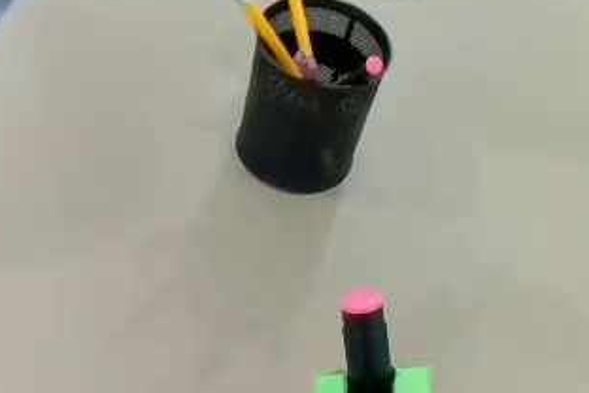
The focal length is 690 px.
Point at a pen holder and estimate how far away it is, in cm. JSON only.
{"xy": [301, 123], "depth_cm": 40.1}
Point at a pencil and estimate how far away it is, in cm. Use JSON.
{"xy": [272, 38], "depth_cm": 38.4}
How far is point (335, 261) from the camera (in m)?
0.431
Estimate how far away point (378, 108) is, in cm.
51.8
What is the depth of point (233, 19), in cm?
53.0
